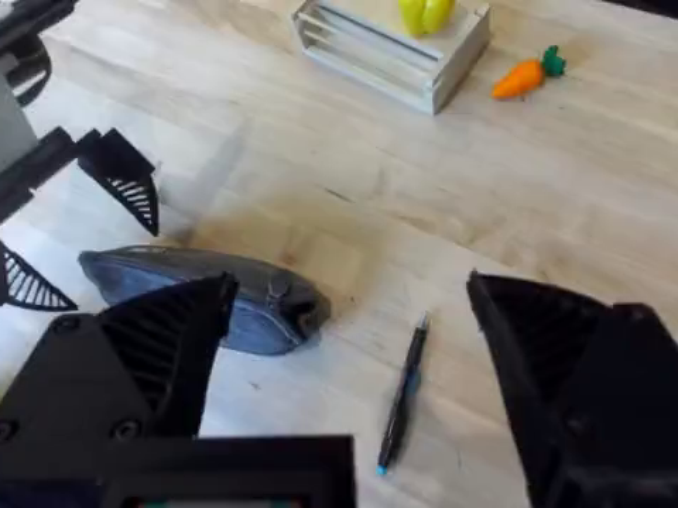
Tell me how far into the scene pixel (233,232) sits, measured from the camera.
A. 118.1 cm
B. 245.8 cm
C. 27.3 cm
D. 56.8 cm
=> D
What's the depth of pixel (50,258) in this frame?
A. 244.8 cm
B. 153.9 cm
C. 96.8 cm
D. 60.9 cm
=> D
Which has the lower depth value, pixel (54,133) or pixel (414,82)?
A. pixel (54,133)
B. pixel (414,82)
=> A
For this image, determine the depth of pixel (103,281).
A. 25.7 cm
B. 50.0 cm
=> B
